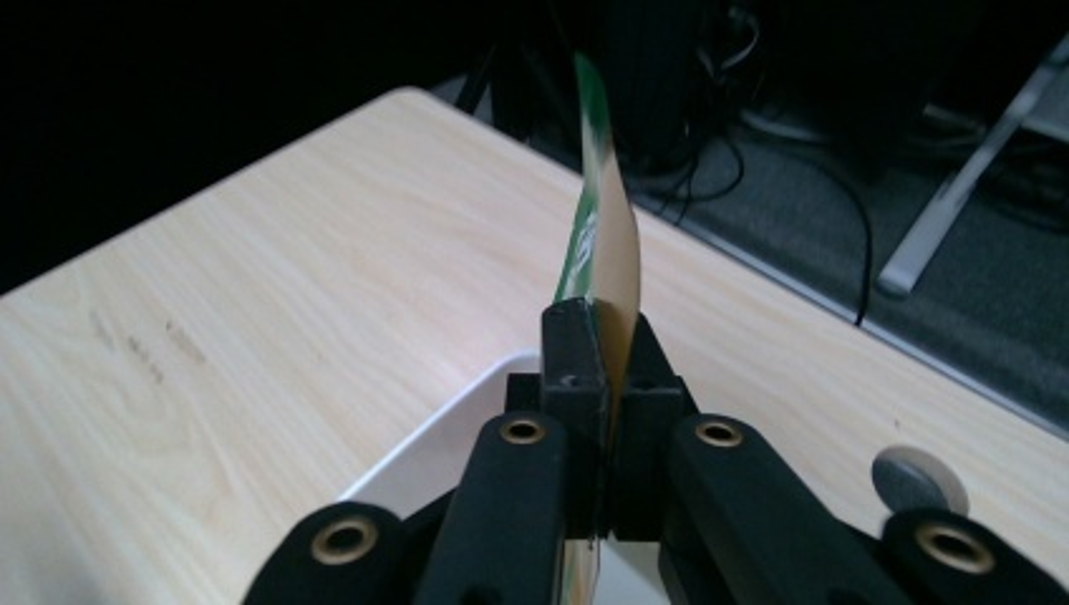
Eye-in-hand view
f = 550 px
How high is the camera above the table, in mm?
308
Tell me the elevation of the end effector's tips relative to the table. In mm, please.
215
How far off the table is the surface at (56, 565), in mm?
0
